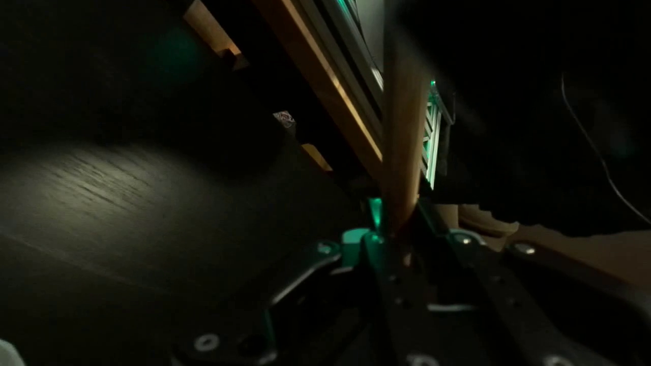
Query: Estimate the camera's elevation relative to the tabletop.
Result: 26.3 cm
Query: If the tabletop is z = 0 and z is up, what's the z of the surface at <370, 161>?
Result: 5.8 cm
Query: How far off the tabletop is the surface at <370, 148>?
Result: 6.8 cm
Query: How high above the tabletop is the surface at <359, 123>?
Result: 7.3 cm
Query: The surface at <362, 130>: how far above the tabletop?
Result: 7.2 cm
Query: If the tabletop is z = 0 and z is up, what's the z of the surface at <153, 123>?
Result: 0.0 cm
